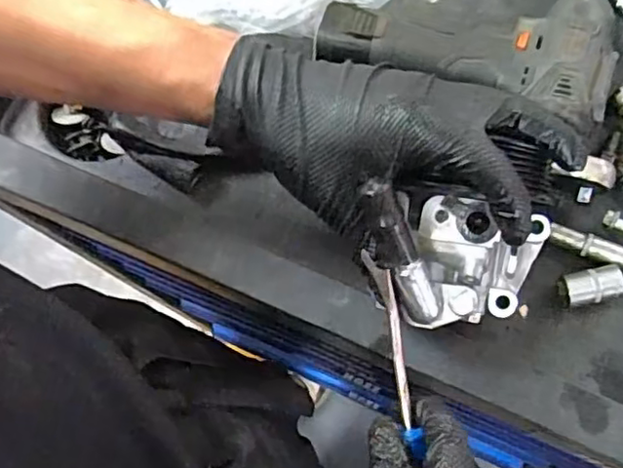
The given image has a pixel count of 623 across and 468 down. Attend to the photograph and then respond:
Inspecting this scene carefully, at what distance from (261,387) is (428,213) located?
17.6cm

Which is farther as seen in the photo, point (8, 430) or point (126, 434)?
point (126, 434)

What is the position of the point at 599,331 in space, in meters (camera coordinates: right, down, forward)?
(0.197, 0.066, 0.412)

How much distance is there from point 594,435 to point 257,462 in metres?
0.212

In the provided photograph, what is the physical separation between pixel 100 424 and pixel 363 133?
17.5 centimetres

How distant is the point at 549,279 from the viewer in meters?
0.429

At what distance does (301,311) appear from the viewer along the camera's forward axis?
42.1 cm

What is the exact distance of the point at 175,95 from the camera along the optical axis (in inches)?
12.88

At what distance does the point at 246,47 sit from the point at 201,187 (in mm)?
171

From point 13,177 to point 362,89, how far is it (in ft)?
0.903

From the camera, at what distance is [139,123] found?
47.7cm

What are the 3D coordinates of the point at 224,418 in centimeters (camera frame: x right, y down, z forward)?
(-5.3, 11.5, 39.7)

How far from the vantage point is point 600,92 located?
1.361 ft

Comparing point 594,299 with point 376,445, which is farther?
point 594,299

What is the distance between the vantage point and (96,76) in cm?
33.0

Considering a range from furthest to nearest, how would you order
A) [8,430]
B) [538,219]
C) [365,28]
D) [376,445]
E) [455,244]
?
[365,28] → [538,219] → [455,244] → [376,445] → [8,430]

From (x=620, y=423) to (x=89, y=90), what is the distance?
13.93 inches

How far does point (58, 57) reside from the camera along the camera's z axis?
32.7 cm

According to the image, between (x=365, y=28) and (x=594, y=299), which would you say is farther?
(x=365, y=28)

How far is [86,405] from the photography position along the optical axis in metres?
0.269

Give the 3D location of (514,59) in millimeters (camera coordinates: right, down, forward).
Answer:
(140, -119, 436)

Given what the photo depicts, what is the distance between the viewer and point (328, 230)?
0.470 m

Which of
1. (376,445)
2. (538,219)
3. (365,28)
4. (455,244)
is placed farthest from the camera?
(365,28)
